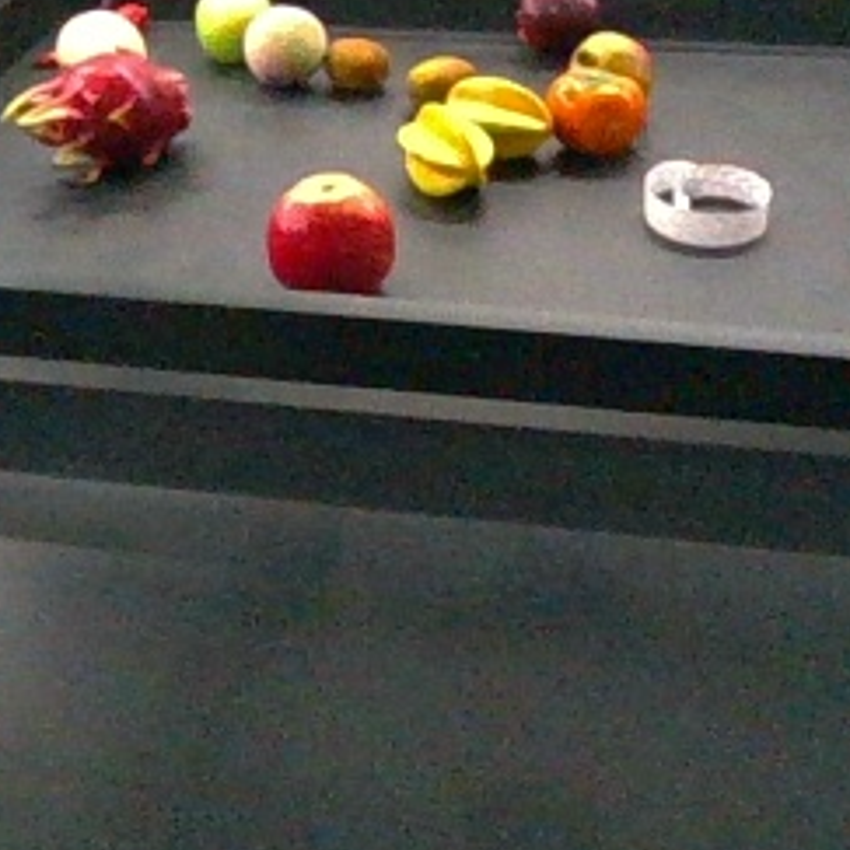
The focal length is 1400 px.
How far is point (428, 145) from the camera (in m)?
1.160
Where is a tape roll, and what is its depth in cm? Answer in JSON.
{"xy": [732, 194], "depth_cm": 111.1}
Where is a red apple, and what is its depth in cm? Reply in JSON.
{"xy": [330, 239], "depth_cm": 98.8}
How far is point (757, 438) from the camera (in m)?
0.756
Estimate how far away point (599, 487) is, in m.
0.774
